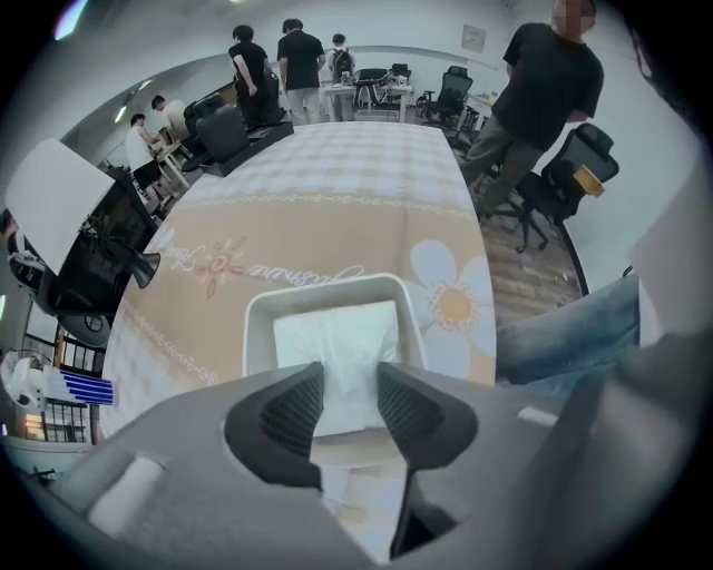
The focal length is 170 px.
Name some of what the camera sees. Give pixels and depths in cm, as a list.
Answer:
- white holder [329,288]: 12.4 cm
- tissues [335,334]: 11.0 cm

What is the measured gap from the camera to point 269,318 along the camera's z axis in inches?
5.34

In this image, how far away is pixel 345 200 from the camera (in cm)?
26.2

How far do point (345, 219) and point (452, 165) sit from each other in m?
0.297

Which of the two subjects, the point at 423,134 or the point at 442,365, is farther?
the point at 423,134

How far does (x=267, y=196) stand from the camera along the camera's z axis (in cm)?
29.1

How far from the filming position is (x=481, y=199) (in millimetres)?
1235

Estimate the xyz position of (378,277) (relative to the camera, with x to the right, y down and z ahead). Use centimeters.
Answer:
(1.9, -0.3, 12.4)

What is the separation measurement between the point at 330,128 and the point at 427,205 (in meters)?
0.476

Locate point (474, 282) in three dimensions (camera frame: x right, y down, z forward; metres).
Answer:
(0.153, 0.000, 0.186)

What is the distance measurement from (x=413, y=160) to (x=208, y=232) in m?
0.455

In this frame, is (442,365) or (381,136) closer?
(442,365)

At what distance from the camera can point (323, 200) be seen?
26.7 cm

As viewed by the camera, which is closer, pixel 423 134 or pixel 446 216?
pixel 446 216

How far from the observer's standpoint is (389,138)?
37.3cm

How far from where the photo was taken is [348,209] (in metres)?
0.252

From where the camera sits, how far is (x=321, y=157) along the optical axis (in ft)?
1.122

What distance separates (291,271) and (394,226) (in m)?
0.156
